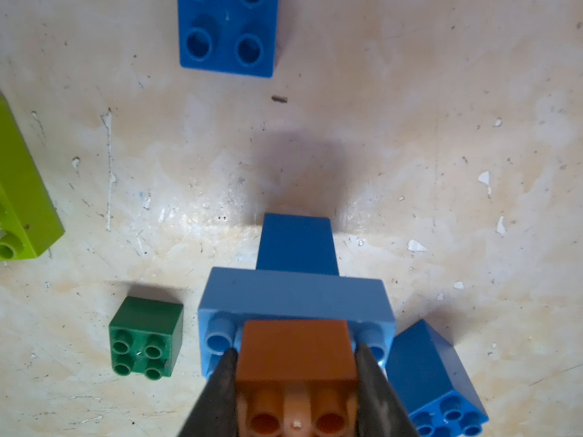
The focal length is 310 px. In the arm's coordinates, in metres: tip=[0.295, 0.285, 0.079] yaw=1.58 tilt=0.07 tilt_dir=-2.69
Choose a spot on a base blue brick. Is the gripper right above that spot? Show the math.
Base blue brick: at (297, 242)
Spot straight below the gripper: (295, 364)
Offset right in the picture ≈ -0.001 m
Offset up in the picture ≈ 0.011 m
Picture right, in the arm's axes = (cos(yaw), sin(yaw)) = (cos(1.58), sin(1.58)) = (-0.009, 1.000)
Picture up, in the arm's axes = (-sin(yaw), cos(yaw)) = (-1.000, -0.009)
Move = offset right × picture right + offset up × picture up = -0.001 × (-0.009, 1.000) + 0.011 × (-1.000, -0.009) = (-0.011, -0.001) m
New position = tip + move = (0.295, 0.285) + (-0.011, -0.001) = (0.284, 0.284) m
Length of the move = √((-0.011)² + (-0.001)²) = 0.011 m
Lined up (within 0.02 m)? 0.011 < 0.02, so yes
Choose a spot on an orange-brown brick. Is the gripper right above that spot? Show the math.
Orange-brown brick: at (294, 424)
Spot straight below the gripper: (295, 364)
Offset right in the picture ≈ 0.000 m
Offset up in the picture ≈ 0.001 m
Picture right, in the arm's axes = (cos(yaw), sin(yaw)) = (cos(1.58), sin(1.58)) = (-0.009, 1.000)
Picture up, in the arm's axes = (-sin(yaw), cos(yaw)) = (-1.000, -0.009)
Move = offset right × picture right + offset up × picture up = 0.000 × (-0.009, 1.000) + 0.001 × (-1.000, -0.009) = (-0.001, 0.000) m
New position = tip + move = (0.295, 0.285) + (-0.001, 0.000) = (0.294, 0.285) m
Length of the move = √((-0.001)² + 0.000²) = 0.001 m
Lined up (within 0.02 m)? 0.001 < 0.02, so yes
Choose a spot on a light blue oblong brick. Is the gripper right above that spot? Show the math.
Light blue oblong brick: at (294, 293)
Spot straight below the gripper: (295, 364)
Offset right in the picture ≈ -0.002 m
Offset up in the picture ≈ 0.012 m
Picture right, in the arm's axes = (cos(yaw), sin(yaw)) = (cos(1.58), sin(1.58)) = (-0.009, 1.000)
Picture up, in the arm's axes = (-sin(yaw), cos(yaw)) = (-1.000, -0.009)
Move = offset right × picture right + offset up × picture up = -0.002 × (-0.009, 1.000) + 0.012 × (-1.000, -0.009) = (-0.012, -0.002) m
New position = tip + move = (0.295, 0.285) + (-0.012, -0.002) = (0.283, 0.283) m
Length of the move = √((-0.012)² + (-0.002)²) = 0.012 m
Lined up (within 0.02 m)? 0.012 < 0.02, so yes
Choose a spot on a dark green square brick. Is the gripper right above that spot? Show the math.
Dark green square brick: at (145, 336)
Spot straight below the gripper: (295, 364)
Offset right in the picture ≈ -0.077 m
Offset up in the picture ≈ -0.043 m (measured parallel to the ground, though from here the point appears above the landing spot)
Picture right, in the arm's axes = (cos(yaw), sin(yaw)) = (cos(1.58), sin(1.58)) = (-0.009, 1.000)
Picture up, in the arm's axes = (-sin(yaw), cos(yaw)) = (-1.000, -0.009)
Move = offset right × picture right + offset up × picture up = -0.077 × (-0.009, 1.000) + (-0.043) × (-1.000, -0.009) = (0.044, -0.077) m
New position = tip + move = (0.295, 0.285) + (0.044, -0.077) = (0.339, 0.208) m
Length of the move = √(0.044² + (-0.077)²) = 0.089 m
Lined up (within 0.02 m)? 0.089 ≥ 0.02, so no
